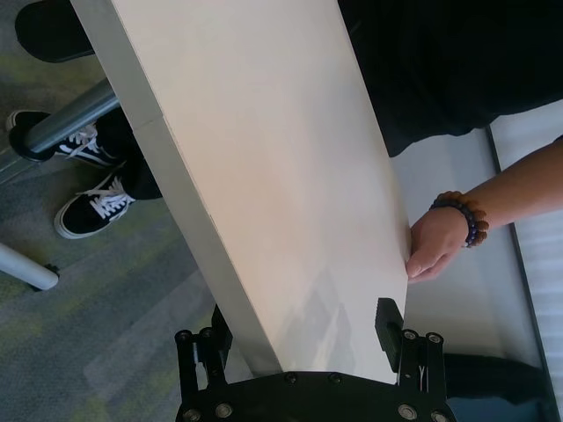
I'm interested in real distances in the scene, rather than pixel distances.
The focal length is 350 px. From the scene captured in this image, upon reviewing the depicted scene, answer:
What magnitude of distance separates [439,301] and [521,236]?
1.359 ft

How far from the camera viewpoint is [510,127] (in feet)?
3.710

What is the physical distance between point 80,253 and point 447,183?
3.926 feet

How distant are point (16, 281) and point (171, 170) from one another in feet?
2.486

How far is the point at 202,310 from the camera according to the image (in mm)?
1118

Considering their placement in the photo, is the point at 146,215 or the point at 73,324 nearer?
the point at 73,324

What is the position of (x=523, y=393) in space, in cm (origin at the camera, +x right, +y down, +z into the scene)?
(93.1, 69.4, 133.1)

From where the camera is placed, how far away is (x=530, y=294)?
1.338 meters

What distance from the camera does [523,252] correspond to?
130.0 cm

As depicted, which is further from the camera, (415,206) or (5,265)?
(415,206)

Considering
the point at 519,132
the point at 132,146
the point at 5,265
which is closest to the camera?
the point at 5,265

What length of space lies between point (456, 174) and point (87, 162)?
3.901 feet

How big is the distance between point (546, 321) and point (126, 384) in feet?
4.942

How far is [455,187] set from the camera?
126.9cm

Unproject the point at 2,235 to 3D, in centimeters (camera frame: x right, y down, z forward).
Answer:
(-55.9, 4.1, 68.2)

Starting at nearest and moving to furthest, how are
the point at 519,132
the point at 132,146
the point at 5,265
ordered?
the point at 5,265, the point at 132,146, the point at 519,132

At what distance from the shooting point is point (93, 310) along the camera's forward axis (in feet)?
2.660

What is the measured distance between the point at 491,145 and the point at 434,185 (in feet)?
0.747

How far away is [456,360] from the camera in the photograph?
4.783 ft

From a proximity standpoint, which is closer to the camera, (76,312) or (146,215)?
(76,312)

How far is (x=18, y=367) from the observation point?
2.182ft

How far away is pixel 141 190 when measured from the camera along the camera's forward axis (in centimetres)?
87.8

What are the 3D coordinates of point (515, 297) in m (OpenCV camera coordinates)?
(0.918, 0.329, 1.362)
